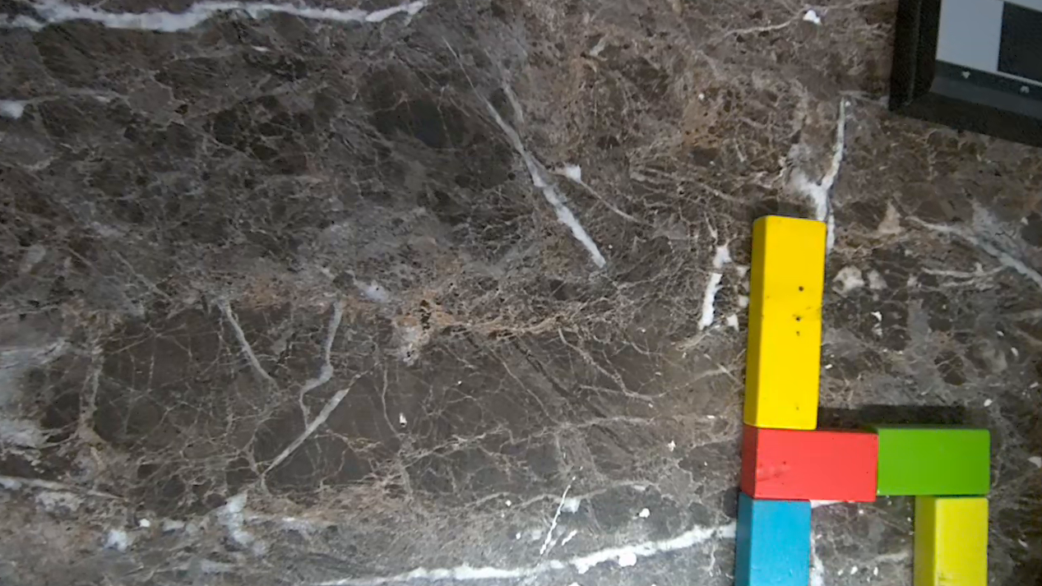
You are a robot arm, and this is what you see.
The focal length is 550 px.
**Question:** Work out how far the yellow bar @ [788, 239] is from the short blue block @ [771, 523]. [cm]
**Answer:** 12.0 centimetres.

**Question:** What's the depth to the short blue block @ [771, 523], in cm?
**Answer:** 24.6 centimetres.

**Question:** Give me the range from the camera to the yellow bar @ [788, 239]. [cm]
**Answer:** 25.1 centimetres.

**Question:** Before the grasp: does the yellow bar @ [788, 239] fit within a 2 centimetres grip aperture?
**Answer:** No.

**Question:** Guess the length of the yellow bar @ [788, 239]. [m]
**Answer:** 0.089 metres.

